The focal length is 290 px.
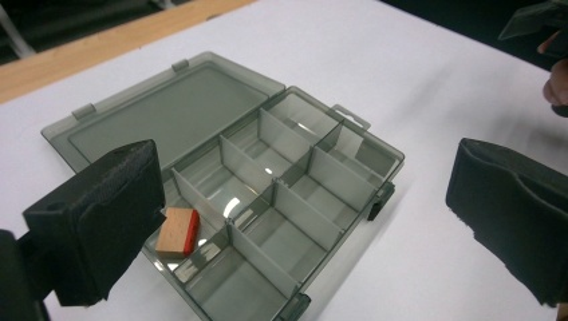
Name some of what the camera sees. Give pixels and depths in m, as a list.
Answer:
- small wooden block [178, 230]: 0.216 m

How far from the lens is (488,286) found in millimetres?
230

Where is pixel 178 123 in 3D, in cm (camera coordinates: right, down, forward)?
(-10.7, -3.8, 29.6)

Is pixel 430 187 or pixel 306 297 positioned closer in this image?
pixel 306 297

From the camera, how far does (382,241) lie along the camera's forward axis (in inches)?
9.64

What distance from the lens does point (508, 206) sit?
0.067 m

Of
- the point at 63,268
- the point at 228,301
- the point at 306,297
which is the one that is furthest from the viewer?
the point at 228,301

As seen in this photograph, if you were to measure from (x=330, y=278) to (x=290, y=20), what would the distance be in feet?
1.340

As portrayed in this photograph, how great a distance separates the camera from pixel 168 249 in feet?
0.677

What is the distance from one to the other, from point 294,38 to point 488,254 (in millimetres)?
365

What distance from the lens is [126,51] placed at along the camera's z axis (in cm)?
39.5

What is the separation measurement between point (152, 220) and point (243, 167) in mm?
170

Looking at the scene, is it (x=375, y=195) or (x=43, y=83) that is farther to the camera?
(x=43, y=83)

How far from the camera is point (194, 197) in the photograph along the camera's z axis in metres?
0.218

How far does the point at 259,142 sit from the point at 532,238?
0.251 metres

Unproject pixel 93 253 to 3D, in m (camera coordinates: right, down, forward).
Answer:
(-0.039, 0.019, 0.058)

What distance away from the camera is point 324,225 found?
8.34 inches

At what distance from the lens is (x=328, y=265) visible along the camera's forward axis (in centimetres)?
22.8
